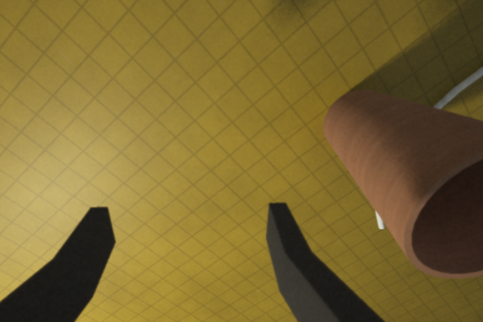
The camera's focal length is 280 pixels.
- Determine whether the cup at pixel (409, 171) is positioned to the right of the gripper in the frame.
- Yes
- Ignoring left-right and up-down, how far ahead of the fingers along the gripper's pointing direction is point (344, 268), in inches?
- Estimated 3.9 in.
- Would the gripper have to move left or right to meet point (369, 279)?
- My answer: right.
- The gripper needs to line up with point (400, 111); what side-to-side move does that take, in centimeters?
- Roughly 10.5 cm right.
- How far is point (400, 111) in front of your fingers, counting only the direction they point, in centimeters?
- Looks like 3.9 cm.
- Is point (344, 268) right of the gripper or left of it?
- Point (344, 268)? right.
